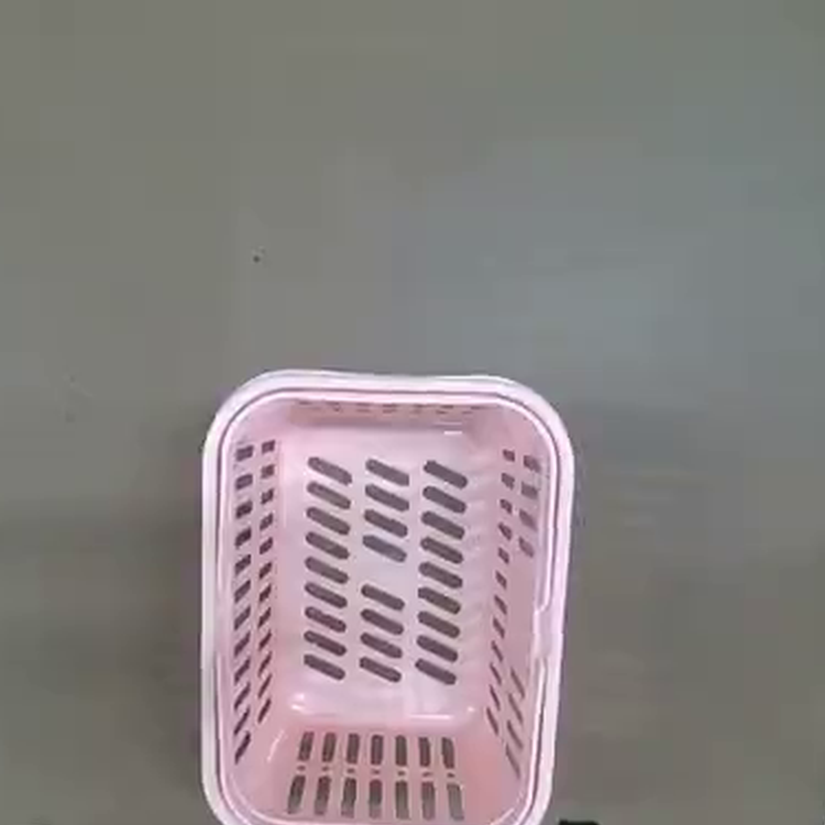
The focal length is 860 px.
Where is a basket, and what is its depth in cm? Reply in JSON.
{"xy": [388, 515], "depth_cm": 61.0}
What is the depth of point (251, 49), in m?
0.57
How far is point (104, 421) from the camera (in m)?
0.61
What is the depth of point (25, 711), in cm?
64.6
